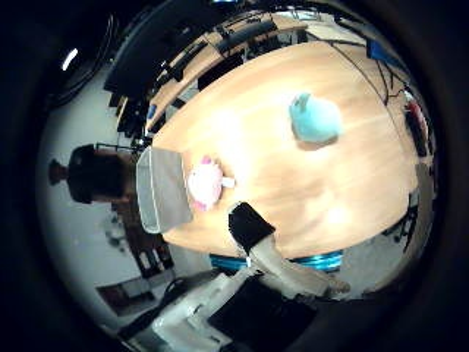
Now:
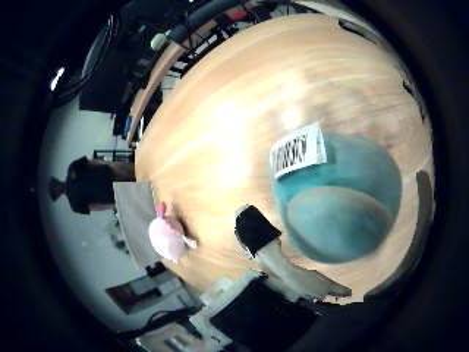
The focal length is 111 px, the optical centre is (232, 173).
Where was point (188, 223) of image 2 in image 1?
[226, 170]
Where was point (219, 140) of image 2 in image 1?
[255, 112]
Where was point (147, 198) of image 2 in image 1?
[178, 166]
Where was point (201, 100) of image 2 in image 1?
[240, 92]
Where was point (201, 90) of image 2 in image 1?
[239, 87]
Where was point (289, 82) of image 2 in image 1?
[291, 87]
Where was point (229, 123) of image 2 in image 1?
[261, 104]
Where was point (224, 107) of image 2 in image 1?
[258, 97]
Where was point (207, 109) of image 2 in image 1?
[245, 97]
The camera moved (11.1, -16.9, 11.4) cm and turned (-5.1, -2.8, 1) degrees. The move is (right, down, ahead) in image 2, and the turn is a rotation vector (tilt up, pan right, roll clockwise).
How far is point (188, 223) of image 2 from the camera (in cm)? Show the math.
Match in image 1: (226, 170)
Lens distortion: too large to triangulate
Depth by eye ≈ 26.5 cm
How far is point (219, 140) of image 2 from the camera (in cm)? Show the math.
Match in image 1: (255, 112)
Lens distortion: too large to triangulate
Depth by eye ≈ 19.3 cm
